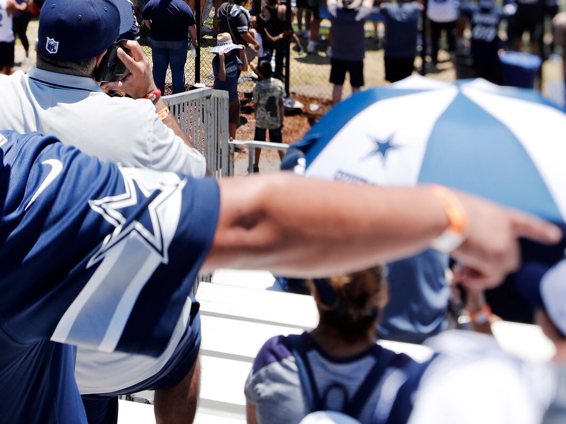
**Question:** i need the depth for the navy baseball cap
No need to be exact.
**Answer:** 10 ft

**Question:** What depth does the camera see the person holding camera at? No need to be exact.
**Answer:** 11 ft

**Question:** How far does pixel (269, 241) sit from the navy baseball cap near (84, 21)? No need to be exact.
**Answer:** 3 ft

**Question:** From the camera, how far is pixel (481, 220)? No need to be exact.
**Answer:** 7 ft

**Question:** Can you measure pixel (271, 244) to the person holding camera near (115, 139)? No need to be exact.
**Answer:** 4 ft

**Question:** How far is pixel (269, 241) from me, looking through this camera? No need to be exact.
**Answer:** 7 ft

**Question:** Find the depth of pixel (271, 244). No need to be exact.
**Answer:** 7 ft

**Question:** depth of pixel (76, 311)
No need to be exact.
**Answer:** 7 ft

